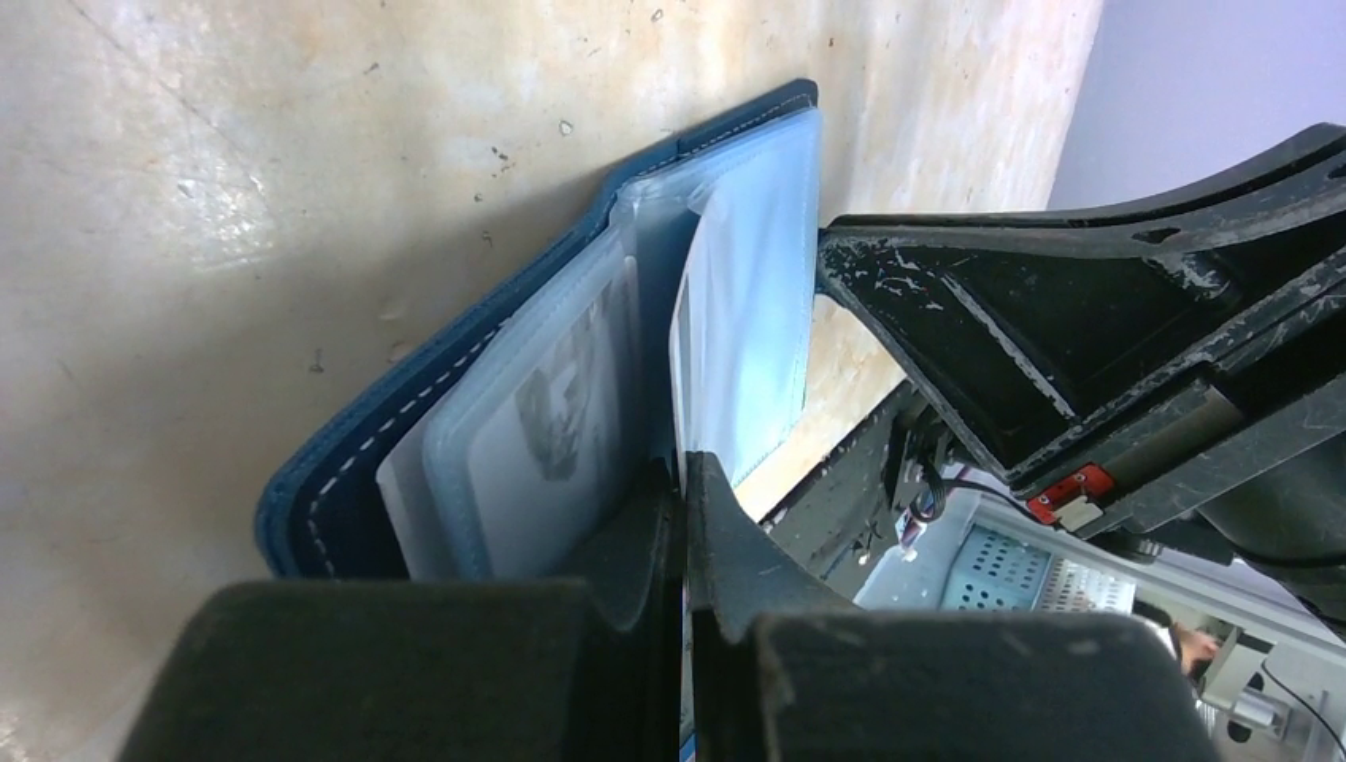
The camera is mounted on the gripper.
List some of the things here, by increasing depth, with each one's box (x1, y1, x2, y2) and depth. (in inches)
dark blue wallet: [256, 79, 817, 578], 3.4 in
light blue plastic basket: [940, 525, 1051, 611], 28.1 in

